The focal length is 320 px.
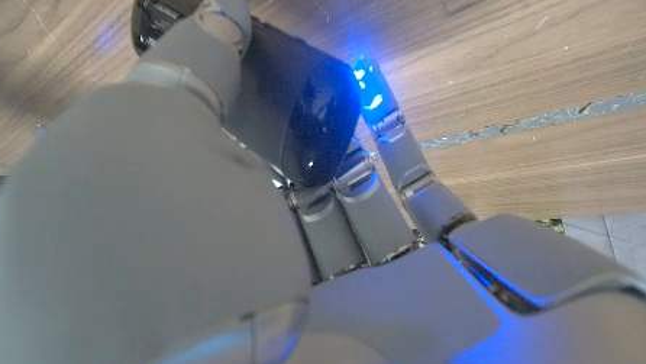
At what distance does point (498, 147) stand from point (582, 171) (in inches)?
4.13

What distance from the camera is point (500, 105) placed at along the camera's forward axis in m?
0.253

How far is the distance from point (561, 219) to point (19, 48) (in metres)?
0.618

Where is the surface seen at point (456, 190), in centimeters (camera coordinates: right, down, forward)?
(17.1, 1.0, 40.3)

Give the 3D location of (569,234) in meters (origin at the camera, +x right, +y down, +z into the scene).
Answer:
(0.343, 0.067, 0.430)

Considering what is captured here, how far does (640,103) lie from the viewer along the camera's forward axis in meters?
0.230

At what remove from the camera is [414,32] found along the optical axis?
0.205 metres

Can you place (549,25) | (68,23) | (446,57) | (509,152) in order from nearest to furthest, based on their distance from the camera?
(549,25), (446,57), (68,23), (509,152)

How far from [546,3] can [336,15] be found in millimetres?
119

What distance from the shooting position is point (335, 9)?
7.80 inches

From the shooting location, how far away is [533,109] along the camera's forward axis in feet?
0.826

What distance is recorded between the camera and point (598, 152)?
0.292 m

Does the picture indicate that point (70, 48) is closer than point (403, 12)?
No

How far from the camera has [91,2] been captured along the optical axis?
0.220 m

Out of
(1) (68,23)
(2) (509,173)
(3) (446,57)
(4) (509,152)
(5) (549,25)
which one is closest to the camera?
(5) (549,25)

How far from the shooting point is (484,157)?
1.057ft

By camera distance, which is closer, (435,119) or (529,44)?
(529,44)

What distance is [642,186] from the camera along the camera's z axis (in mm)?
335

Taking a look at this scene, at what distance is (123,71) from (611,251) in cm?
57.5

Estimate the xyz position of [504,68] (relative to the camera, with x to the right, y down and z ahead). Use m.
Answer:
(0.127, -0.072, 0.220)

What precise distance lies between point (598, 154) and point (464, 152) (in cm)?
12.0

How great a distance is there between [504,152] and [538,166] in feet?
0.150

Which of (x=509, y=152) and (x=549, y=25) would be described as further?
(x=509, y=152)
